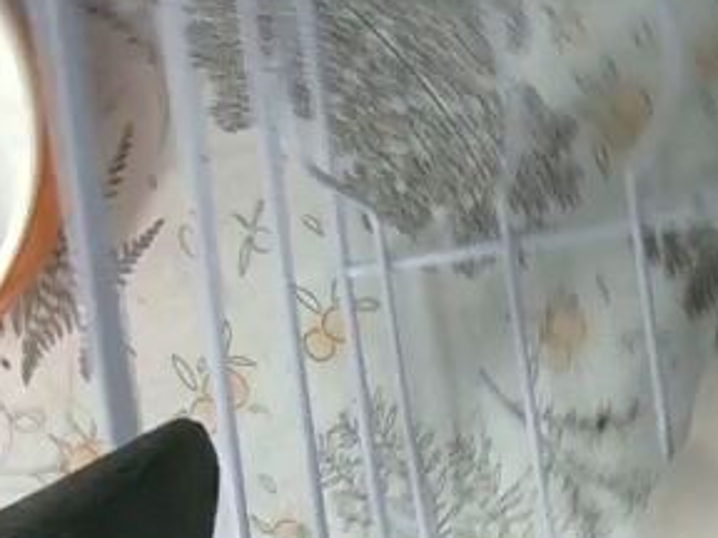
| viewer distance to the spot at pixel (594, 526) | 270 millimeters. |
| the spot at pixel (435, 140) depth (from camera) | 287 millimeters. |
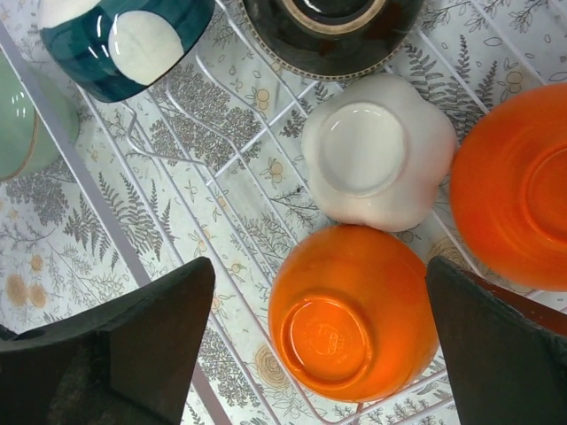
| viewer distance to the spot at pixel (11, 112) | 410 millimeters. |
| the spot at pixel (69, 405) depth (from camera) | 68 millimeters. |
